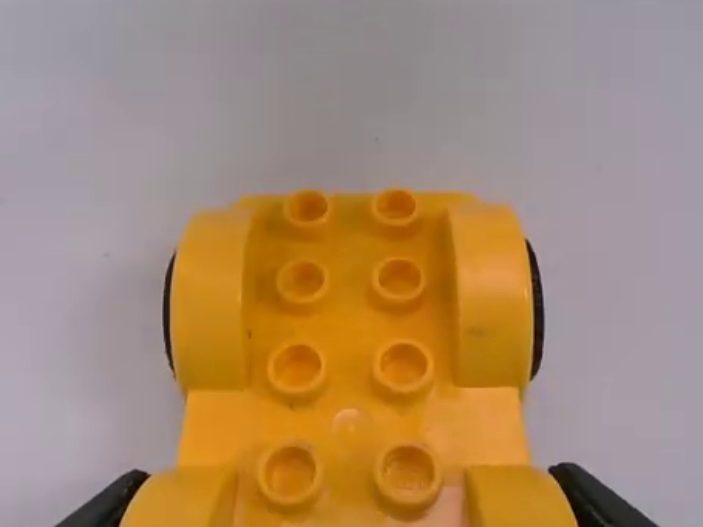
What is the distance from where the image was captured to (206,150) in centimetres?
15.8

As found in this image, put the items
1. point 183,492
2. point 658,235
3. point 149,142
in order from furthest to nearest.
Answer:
point 149,142 > point 658,235 > point 183,492

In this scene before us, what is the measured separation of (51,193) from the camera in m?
0.150

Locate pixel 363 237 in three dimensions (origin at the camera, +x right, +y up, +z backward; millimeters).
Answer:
(2, 4, -105)

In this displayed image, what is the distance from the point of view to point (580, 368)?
0.116 m

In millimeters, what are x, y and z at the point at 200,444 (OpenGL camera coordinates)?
(-22, -26, -87)

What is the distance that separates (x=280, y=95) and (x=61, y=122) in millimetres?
61

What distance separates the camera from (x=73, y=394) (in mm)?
117

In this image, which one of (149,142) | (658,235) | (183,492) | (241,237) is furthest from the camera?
(149,142)

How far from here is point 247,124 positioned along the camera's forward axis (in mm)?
163

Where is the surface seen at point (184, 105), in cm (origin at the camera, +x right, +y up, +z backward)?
(-4.6, 4.4, -16.9)

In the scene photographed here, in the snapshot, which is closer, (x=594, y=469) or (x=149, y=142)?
(x=594, y=469)

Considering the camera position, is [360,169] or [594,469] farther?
[360,169]

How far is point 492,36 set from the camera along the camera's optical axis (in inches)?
7.23

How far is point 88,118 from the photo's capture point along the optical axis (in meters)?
0.167

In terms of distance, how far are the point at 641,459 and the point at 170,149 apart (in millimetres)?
129

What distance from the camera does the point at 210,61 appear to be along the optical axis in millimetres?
181

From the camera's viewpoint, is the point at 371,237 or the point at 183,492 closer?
the point at 183,492

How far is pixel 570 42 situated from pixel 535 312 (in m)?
0.118

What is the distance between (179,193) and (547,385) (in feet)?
0.313

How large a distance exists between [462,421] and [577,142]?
0.312 ft

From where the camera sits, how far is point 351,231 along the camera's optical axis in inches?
4.16

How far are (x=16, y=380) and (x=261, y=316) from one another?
0.195ft
